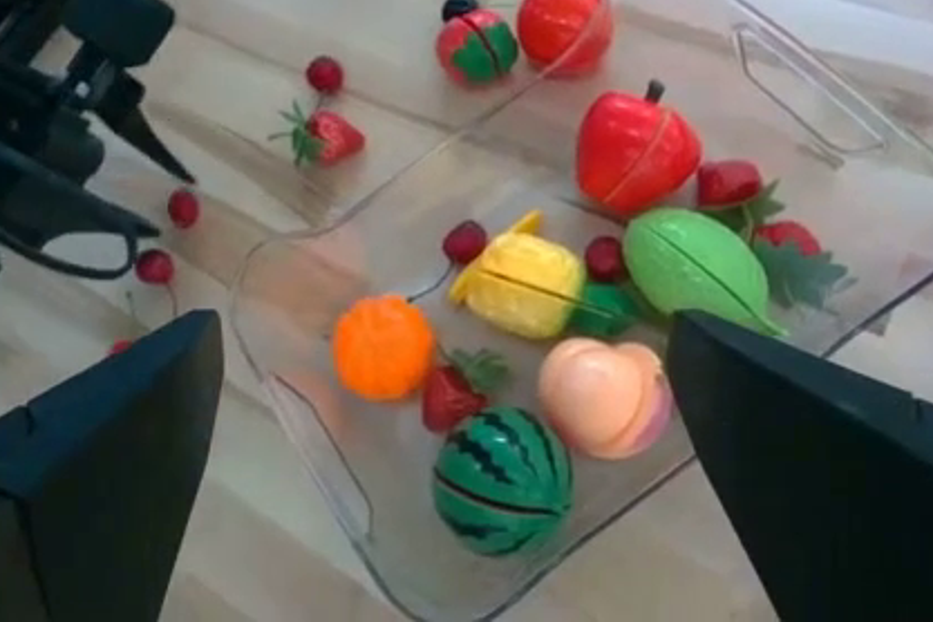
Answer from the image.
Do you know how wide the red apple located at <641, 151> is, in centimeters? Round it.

6 cm

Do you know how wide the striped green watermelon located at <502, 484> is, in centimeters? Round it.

6 cm

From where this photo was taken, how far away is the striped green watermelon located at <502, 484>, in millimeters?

297 mm

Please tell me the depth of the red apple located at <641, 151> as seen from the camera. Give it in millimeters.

347 mm

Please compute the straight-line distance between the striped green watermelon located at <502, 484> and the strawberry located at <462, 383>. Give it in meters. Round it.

0.06 m

